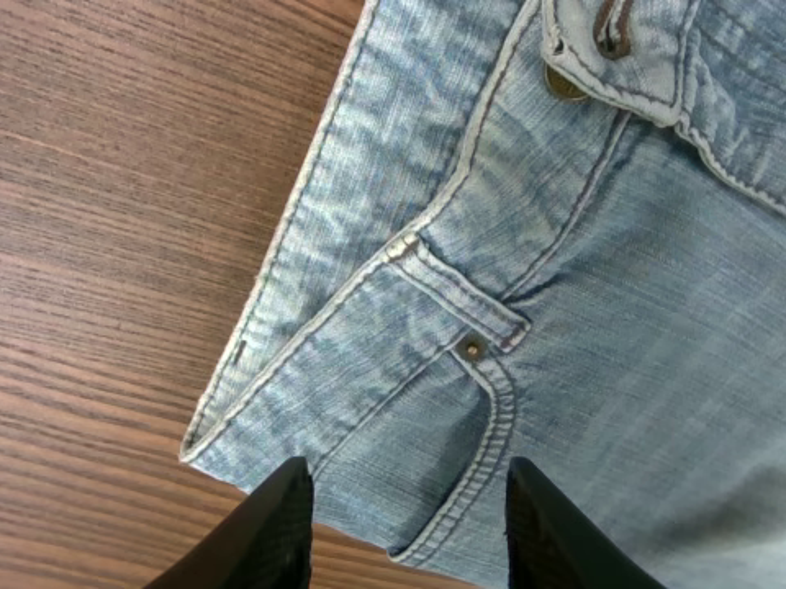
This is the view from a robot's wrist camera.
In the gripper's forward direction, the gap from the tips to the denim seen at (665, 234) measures 86 millimeters.
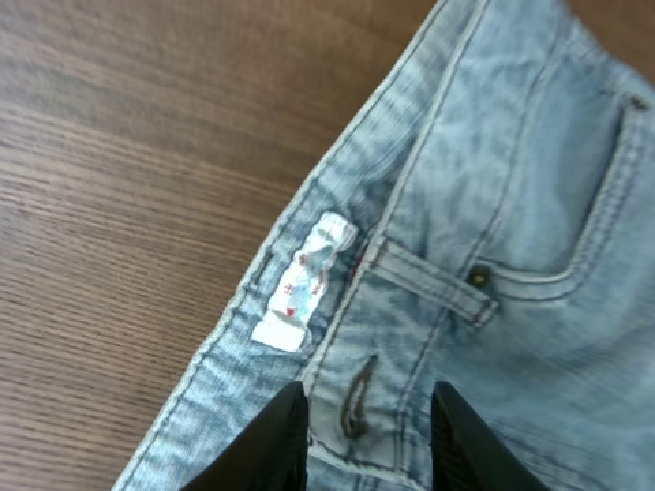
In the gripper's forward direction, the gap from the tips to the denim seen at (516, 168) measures 107 millimeters.
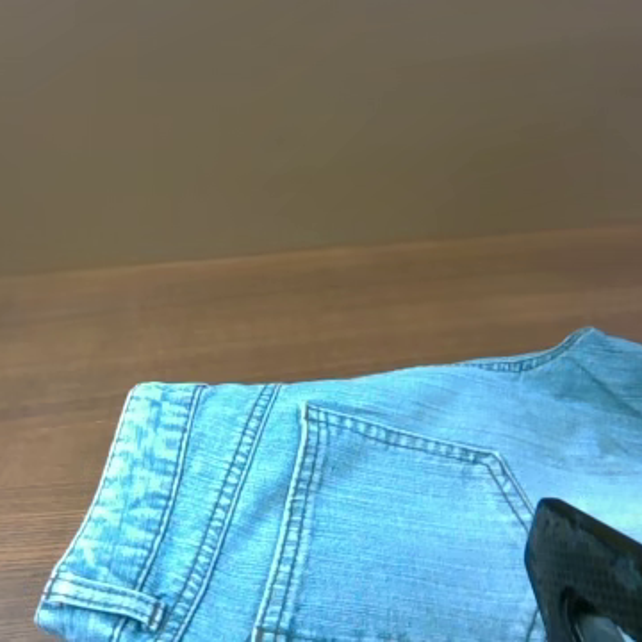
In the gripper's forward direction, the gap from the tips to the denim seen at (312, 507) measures 147 millimeters.
